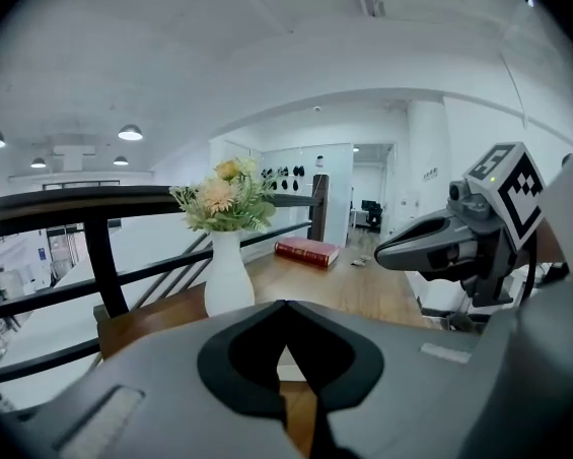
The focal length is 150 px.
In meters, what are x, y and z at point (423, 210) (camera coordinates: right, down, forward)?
(1.844, -0.252, 1.663)

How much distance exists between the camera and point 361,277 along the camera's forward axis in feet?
1.670

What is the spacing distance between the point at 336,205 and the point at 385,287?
310.4 cm

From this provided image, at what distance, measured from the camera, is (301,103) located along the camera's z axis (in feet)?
4.848

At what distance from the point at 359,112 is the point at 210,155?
335.2 cm

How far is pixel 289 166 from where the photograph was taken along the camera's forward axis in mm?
3754

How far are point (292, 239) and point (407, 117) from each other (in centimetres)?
370.1

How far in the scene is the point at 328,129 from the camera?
3.101m

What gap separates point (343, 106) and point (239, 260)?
406.2 centimetres

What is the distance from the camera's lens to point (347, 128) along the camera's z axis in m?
2.912

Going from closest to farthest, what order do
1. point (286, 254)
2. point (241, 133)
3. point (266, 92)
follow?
1. point (286, 254)
2. point (266, 92)
3. point (241, 133)

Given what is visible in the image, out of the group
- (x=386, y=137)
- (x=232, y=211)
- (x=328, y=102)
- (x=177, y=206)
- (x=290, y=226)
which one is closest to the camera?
(x=232, y=211)

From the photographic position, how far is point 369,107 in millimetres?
2565

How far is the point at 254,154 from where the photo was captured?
3.923m

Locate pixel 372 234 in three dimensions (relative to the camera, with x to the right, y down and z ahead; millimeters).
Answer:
(3001, 159, 4944)

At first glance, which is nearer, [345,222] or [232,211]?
[232,211]

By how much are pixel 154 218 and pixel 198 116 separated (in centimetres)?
228.6

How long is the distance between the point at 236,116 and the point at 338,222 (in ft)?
9.377

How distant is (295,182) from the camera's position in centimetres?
370.4

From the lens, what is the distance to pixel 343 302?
0.375 metres

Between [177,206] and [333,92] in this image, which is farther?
[333,92]

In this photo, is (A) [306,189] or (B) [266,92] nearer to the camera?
(B) [266,92]

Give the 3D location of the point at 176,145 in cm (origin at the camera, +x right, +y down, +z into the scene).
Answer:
(-259.5, -200.1, 289.5)
